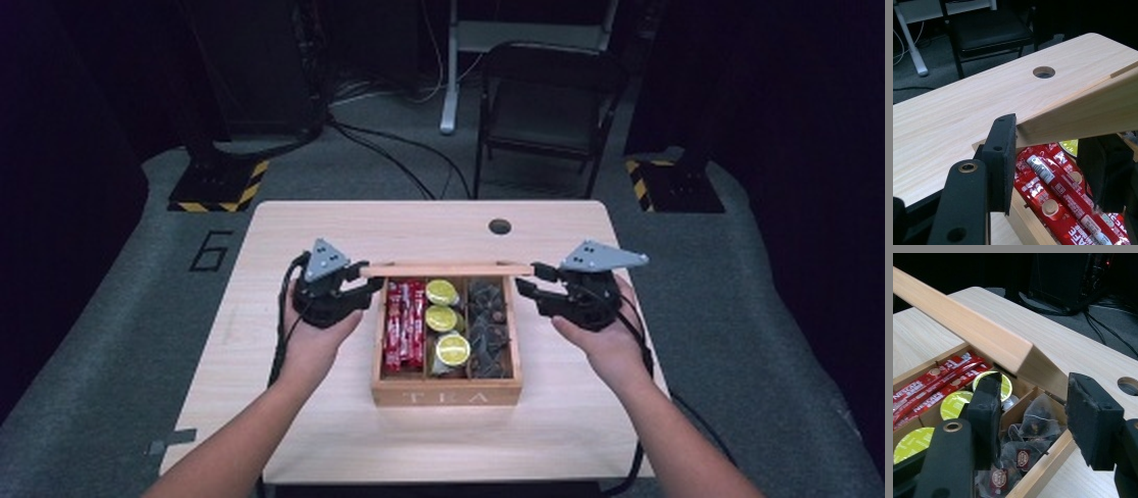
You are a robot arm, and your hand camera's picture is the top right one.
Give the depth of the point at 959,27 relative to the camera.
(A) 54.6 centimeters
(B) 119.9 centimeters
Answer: (B) 119.9 centimeters
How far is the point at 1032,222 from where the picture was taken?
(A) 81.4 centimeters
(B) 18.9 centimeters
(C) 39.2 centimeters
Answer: (B) 18.9 centimeters
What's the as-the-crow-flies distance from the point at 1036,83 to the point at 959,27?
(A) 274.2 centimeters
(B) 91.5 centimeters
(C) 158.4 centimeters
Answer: (B) 91.5 centimeters
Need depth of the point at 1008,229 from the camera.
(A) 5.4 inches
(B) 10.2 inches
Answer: (B) 10.2 inches
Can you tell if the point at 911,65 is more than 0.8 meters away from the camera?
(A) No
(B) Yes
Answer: (B) Yes
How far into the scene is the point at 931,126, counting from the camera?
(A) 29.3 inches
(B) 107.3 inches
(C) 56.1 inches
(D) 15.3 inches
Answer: (D) 15.3 inches
